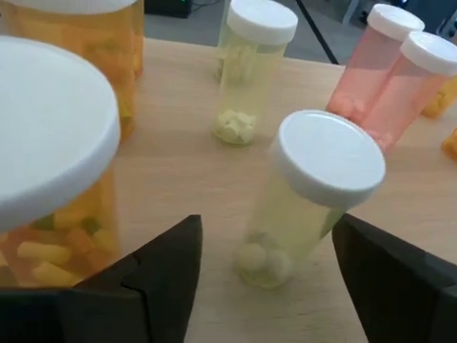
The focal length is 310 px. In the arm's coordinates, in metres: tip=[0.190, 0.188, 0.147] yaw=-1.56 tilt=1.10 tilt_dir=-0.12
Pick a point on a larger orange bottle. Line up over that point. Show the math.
Larger orange bottle: pixel (17, 181)
Spot straight below the gripper: (267, 228)
Error right in the image ≈ -0.055 m
Error up in the image ≈ -0.030 m (measured parallel to the ground, though from here the point appears above the landing spot)
Image right, in the arm's axes = (cos(yaw), sin(yaw)) = (cos(-1.56), sin(-1.56)) = (0.011, -1.000)
Image up, in the arm's axes = (-sin(yaw), cos(yaw)) = (1.000, 0.011)
Move = error right × image right + error up × image up = -0.055 × (0.011, -1.000) + (-0.030) × (1.000, 0.011) = (-0.031, 0.055) m
New position = tip + move = (0.190, 0.188) + (-0.031, 0.055) = (0.159, 0.243) m
Length of the move = √((-0.031)² + 0.055²) = 0.063 m
Lined up before the move (within 0.02 m)? 0.063 ≥ 0.02, so no
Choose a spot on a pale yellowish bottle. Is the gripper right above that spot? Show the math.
Pale yellowish bottle: pixel (298, 214)
Spot straight below the gripper: (267, 228)
Error right in the image ≈ -0.003 m
Error up in the image ≈ -0.016 m (measured parallel to the ground, though from here the point appears above the landing spot)
Image right, in the arm's axes = (cos(yaw), sin(yaw)) = (cos(-1.56), sin(-1.56)) = (0.011, -1.000)
Image up, in the arm's axes = (-sin(yaw), cos(yaw)) = (1.000, 0.011)
Move = error right × image right + error up × image up = -0.003 × (0.011, -1.000) + (-0.016) × (1.000, 0.011) = (-0.016, 0.003) m
New position = tip + move = (0.190, 0.188) + (-0.016, 0.003) = (0.174, 0.191) m
Length of the move = √((-0.016)² + 0.003²) = 0.016 m
Lined up (within 0.02 m)? 0.016 < 0.02, so yes
